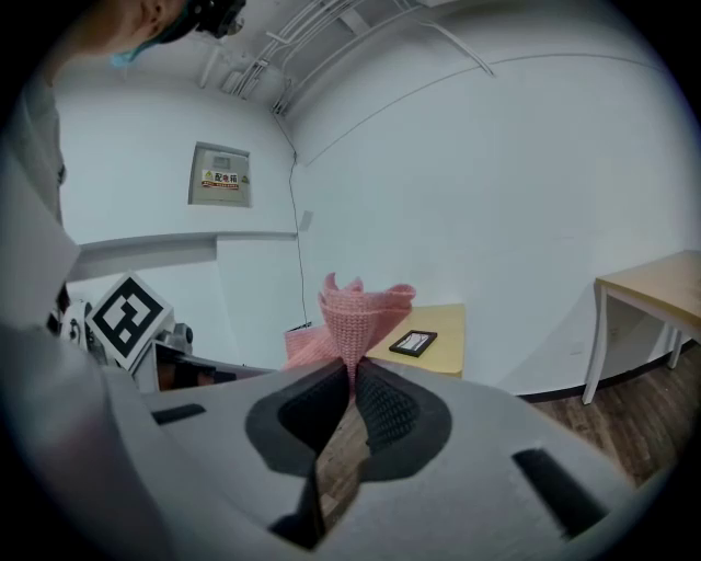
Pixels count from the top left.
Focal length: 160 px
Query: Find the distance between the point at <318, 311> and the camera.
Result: 141.9 centimeters.
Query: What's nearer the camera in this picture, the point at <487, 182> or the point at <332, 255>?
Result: The point at <487, 182>.
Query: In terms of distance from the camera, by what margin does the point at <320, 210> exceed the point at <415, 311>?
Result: 45.3 centimeters.
